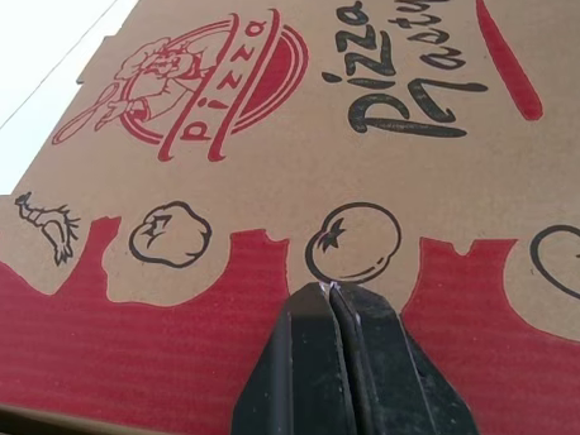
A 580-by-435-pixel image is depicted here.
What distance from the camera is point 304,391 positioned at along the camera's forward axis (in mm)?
63

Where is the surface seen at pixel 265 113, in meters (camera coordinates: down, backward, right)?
(-0.031, -0.154, -0.008)

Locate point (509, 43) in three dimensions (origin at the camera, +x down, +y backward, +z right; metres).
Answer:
(-0.050, -0.148, 0.064)

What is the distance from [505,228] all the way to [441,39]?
7.4 cm

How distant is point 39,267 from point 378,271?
91 mm

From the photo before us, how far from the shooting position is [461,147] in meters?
0.127

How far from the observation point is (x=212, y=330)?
0.357 ft

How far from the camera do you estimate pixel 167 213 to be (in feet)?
0.445

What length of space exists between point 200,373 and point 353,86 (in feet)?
0.313

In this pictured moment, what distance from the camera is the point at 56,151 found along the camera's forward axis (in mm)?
166

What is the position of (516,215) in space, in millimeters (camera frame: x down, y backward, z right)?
(0, -110, 50)

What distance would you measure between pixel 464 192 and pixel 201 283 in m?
0.065

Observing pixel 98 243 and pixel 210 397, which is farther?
pixel 98 243

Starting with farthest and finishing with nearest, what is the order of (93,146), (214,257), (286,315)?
(93,146) → (214,257) → (286,315)

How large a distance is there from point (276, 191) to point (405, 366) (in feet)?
0.228

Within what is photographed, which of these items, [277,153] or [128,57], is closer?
[277,153]

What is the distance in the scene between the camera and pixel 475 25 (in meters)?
0.156

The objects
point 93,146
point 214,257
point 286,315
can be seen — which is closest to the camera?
point 286,315

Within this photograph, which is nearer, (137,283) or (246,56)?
(137,283)

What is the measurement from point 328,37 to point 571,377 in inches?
5.06

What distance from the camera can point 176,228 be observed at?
131 mm

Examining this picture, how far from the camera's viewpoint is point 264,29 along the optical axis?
0.603ft

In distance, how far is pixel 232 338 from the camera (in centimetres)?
10.6
